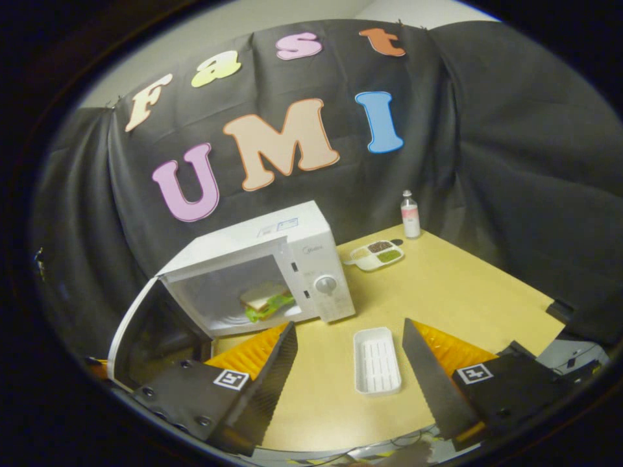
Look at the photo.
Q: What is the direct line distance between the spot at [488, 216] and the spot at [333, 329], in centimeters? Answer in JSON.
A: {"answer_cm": 87.1}
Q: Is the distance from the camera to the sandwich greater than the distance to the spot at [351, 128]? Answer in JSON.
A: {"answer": false}
